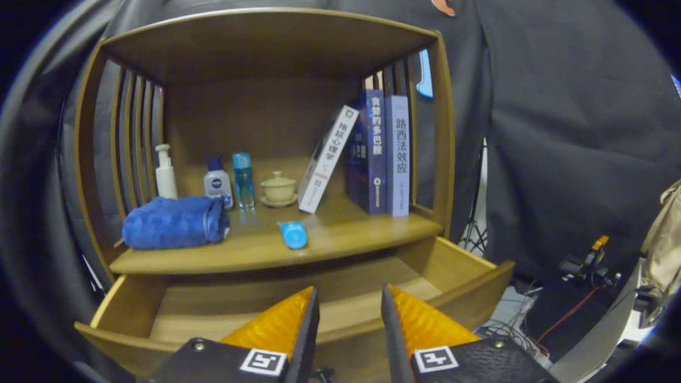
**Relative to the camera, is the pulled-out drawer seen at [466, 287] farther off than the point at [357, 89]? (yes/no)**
No.

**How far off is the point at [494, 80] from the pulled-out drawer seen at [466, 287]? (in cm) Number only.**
119.1

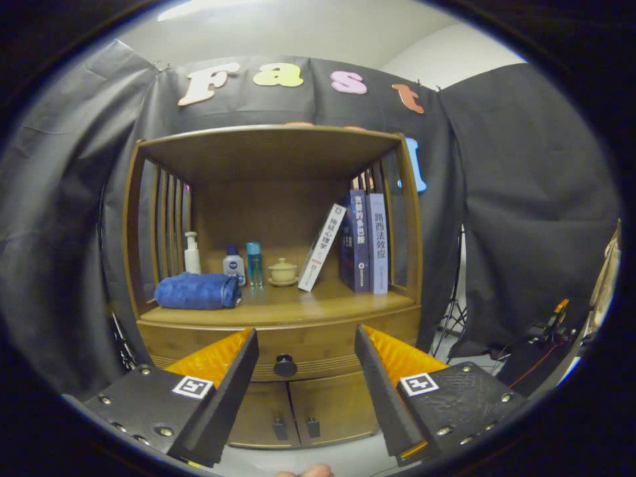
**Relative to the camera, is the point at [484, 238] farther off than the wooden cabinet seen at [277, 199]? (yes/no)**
Yes.

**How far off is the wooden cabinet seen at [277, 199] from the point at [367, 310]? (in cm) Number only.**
48.9

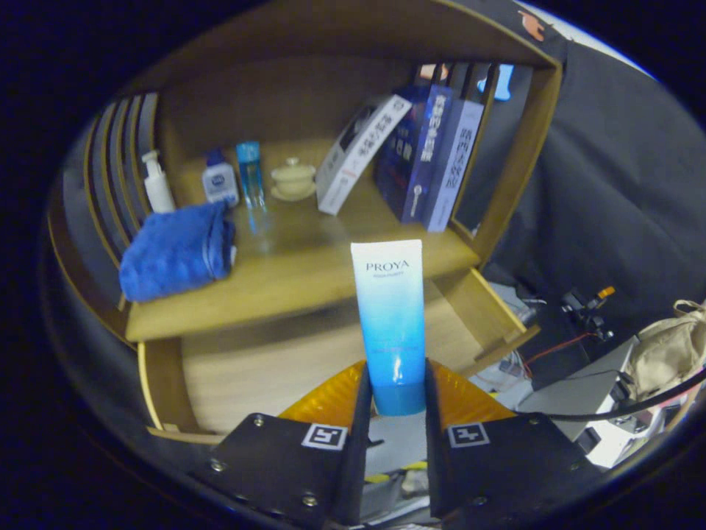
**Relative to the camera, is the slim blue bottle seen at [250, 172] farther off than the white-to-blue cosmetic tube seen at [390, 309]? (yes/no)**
Yes.

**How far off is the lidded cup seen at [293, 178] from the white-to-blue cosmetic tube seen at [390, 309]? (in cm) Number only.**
35.5

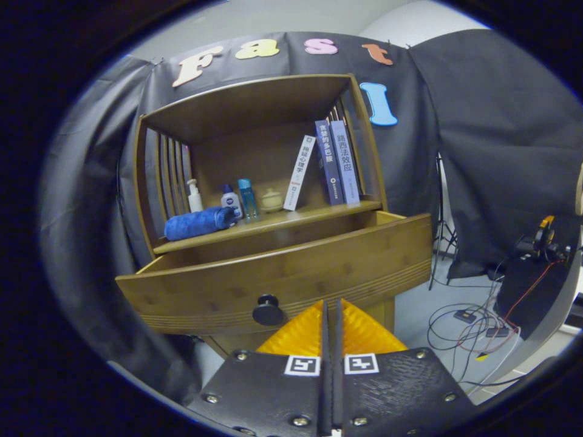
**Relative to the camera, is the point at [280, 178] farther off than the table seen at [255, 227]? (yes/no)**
Yes.

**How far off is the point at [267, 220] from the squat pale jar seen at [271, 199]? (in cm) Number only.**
18.0

